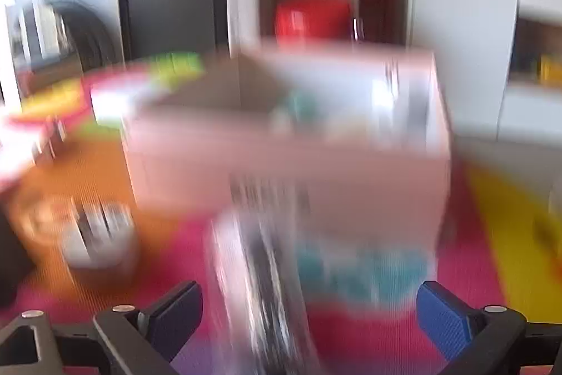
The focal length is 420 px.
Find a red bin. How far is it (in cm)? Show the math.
Position in the image: (303, 16)
Opposite edges: (275, 17), (352, 17)
Size in the image = 352 - 275 = 77 px
Actual size: about 22.2 cm
Depth = focal length * actual size / size in the image = 420 * 22.2 / 77 = 121.1 cm
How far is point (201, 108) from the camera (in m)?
0.335
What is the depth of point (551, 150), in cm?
158.3
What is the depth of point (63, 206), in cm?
26.7
